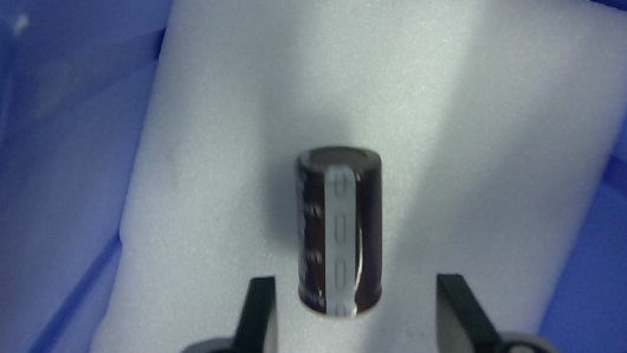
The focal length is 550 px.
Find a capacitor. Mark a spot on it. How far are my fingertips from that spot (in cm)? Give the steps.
Where the fingertips would meet: pixel (356, 306), depth ≈ 16.0 cm
Capacitor: pixel (337, 178), depth ≈ 18.8 cm
Ahead = object depth - fingertip depth = 18.8 - 16.0 = 2.8 cm
Right of the fingertips ≈ -0.5 cm
Down from the fingertips ≈ -3.3 cm
Straight-line distance = sqrt(ahead^2 + right^2 + down^2) = sqrt(2.8^2 + (-0.5)^2 + (-3.3)^2) = 4.4 cm
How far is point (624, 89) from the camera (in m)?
0.23
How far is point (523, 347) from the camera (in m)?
0.11
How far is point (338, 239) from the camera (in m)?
0.19
